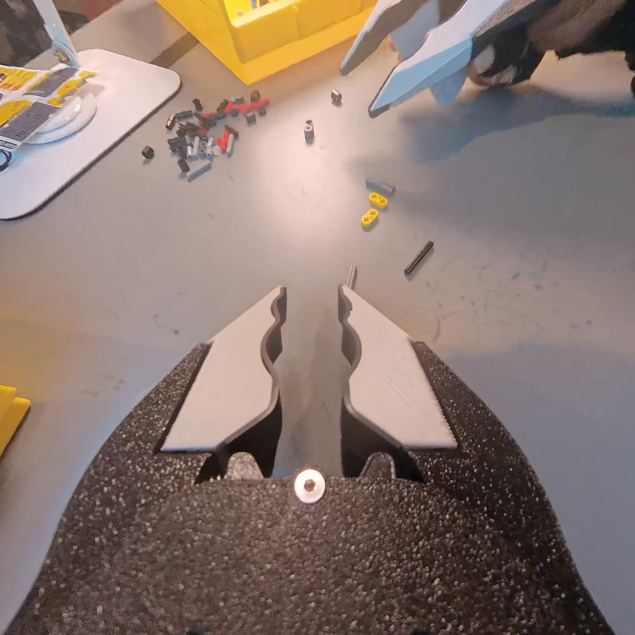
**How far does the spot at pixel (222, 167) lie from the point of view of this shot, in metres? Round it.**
0.24

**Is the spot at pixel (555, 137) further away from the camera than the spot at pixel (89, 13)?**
no

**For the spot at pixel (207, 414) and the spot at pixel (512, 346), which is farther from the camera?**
spot at pixel (512, 346)

